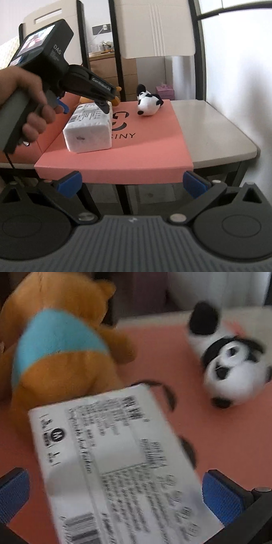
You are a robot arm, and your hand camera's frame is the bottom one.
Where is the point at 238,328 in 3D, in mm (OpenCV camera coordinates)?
(136, -104, 369)

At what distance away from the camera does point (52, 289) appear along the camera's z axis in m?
0.268

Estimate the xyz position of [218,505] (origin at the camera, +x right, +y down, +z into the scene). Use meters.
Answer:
(0.035, 0.040, 0.117)

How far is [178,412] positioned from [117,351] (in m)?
0.079

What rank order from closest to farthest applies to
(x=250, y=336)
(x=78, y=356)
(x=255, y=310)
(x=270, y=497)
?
(x=270, y=497)
(x=78, y=356)
(x=250, y=336)
(x=255, y=310)

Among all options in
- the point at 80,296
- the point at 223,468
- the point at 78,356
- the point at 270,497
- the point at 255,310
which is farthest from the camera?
the point at 255,310

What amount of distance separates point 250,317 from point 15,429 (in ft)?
1.280

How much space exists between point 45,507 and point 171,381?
16.9cm

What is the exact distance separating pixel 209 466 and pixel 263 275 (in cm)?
47.9

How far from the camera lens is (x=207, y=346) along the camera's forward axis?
0.277 meters

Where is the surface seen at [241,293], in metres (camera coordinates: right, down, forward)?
(0.250, -0.264, 0.631)

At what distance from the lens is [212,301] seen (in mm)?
779

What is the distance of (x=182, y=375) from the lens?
0.992 ft

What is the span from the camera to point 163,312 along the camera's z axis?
1094mm

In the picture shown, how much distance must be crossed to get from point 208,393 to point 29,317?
0.607ft

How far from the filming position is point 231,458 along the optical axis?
24.2 cm

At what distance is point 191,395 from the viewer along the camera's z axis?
0.936 feet

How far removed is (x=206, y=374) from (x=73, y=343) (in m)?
0.126

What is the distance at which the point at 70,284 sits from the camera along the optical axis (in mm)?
280

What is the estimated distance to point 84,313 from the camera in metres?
0.283

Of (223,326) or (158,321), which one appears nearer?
(223,326)

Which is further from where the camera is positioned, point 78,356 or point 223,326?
point 223,326
